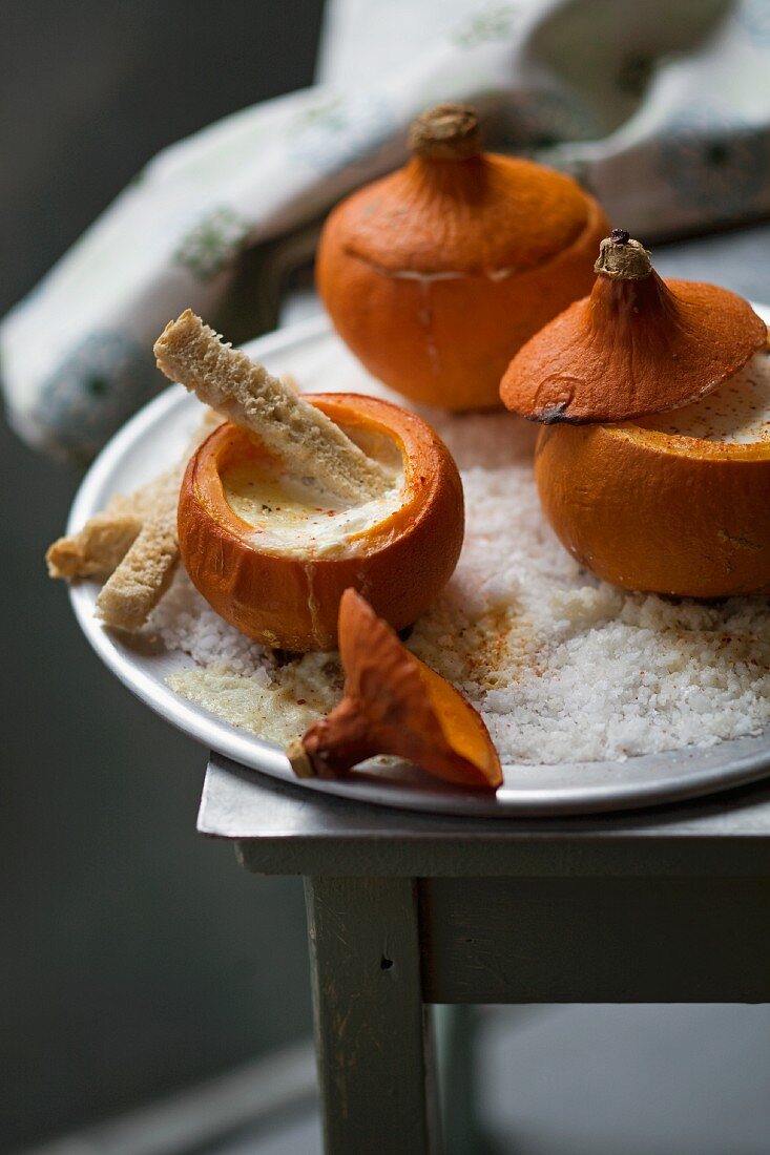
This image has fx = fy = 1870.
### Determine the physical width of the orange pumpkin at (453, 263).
About 10.2 centimeters, judging by the image.

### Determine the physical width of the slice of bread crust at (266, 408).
About 2.0 centimeters, judging by the image.

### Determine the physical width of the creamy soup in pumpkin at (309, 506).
About 5.7 centimeters, judging by the image.

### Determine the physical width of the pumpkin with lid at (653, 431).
About 7.8 centimeters, judging by the image.

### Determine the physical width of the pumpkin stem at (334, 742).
About 1.7 centimeters, judging by the image.

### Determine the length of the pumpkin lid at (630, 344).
Somewhere around 8.6 centimeters.

